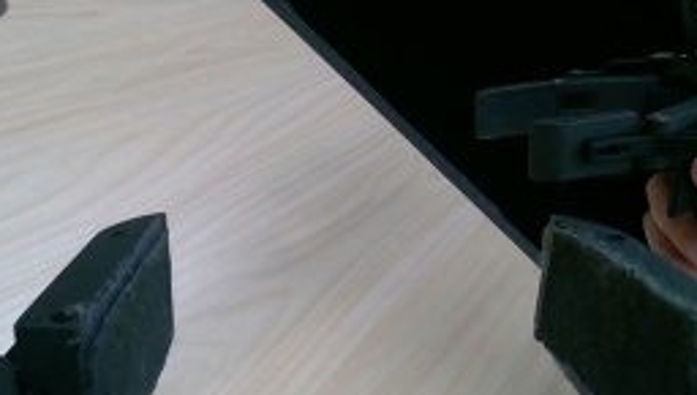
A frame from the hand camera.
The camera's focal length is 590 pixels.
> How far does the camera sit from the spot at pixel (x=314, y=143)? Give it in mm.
roughly 448 millimetres
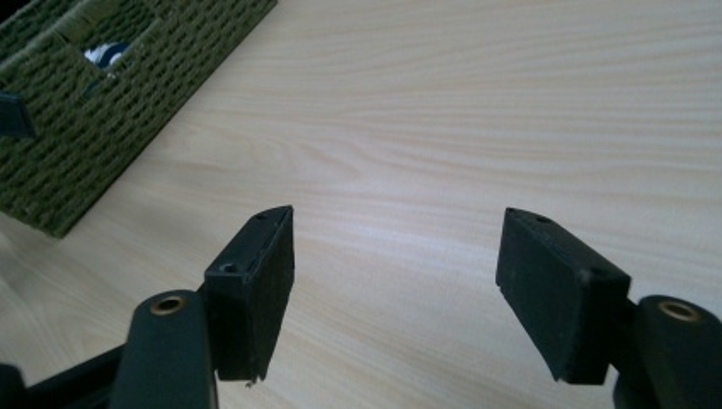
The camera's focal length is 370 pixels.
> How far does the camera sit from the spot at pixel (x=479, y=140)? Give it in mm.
roughly 221 millimetres
